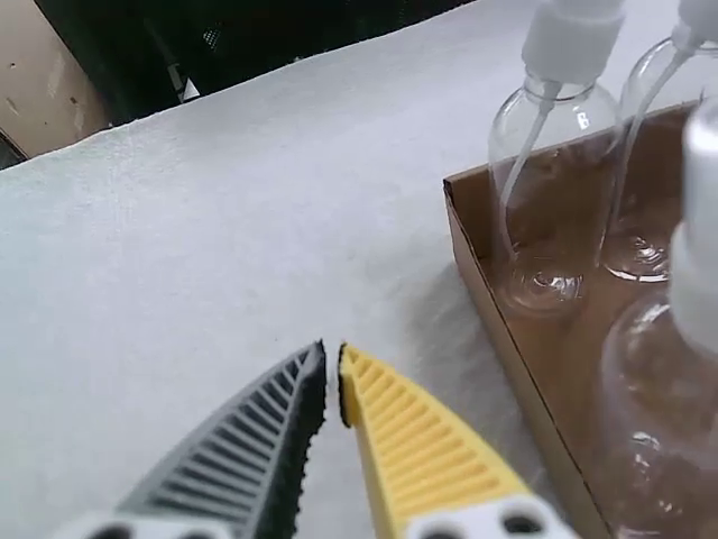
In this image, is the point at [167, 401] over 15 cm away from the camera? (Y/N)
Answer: Y
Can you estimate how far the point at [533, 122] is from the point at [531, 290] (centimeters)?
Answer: approx 8.5 cm
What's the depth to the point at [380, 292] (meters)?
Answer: Roughly 0.245 m.
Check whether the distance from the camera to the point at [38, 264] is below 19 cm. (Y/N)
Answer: N
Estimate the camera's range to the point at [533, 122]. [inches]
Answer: Around 6.3 in.
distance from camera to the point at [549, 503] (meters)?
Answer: Around 0.169 m.
